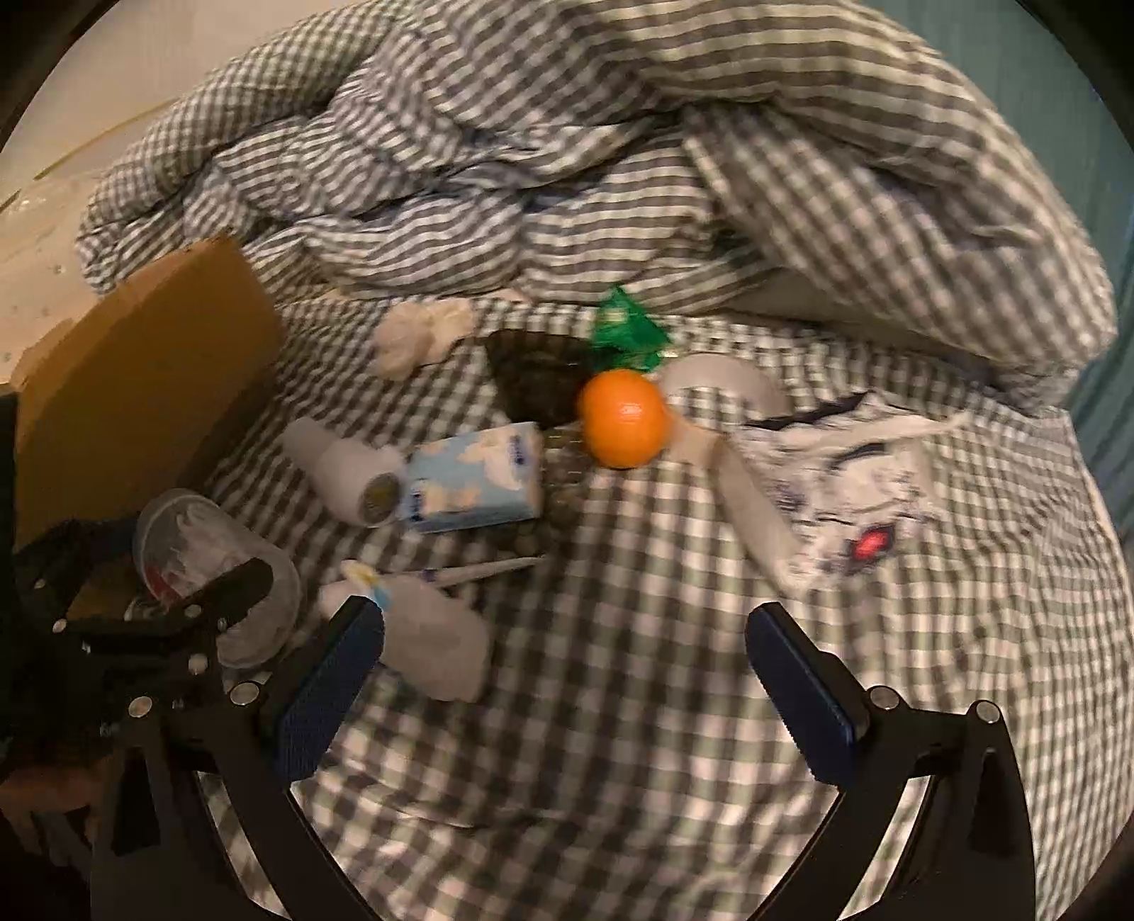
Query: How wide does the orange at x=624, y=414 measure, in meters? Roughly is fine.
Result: 0.05 meters.
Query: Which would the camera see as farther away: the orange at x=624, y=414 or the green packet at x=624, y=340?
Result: The green packet.
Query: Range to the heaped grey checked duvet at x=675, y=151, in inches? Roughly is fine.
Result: 10 inches.
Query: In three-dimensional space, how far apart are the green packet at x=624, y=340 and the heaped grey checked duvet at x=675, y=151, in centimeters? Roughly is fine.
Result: 17 centimeters.
